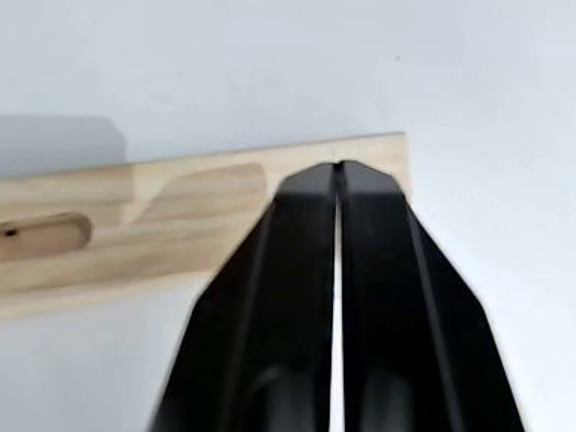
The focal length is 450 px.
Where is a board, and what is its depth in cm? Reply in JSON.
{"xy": [183, 203], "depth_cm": 14.2}
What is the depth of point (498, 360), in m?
0.060
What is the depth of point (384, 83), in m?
0.172
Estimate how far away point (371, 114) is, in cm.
16.7
